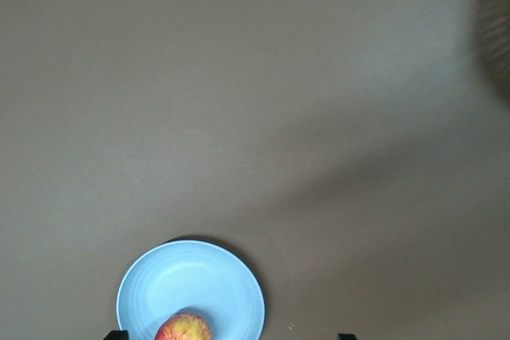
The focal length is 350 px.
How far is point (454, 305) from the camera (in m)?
0.498
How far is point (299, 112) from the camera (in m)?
0.447
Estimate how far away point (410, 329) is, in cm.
50.4
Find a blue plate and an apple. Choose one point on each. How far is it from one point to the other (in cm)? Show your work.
Blue plate: pixel (195, 276), depth ~ 48.2 cm
Apple: pixel (183, 337), depth ~ 44.0 cm
Difference in the image plane ~ 7.0 cm
Depth difference = 48.2 - 44.0 = 4.2 cm
Total distance = sqrt(difference in the image plane**2 + depth difference**2) = sqrt(7.0**2 + 4.2**2) = 8.2 cm
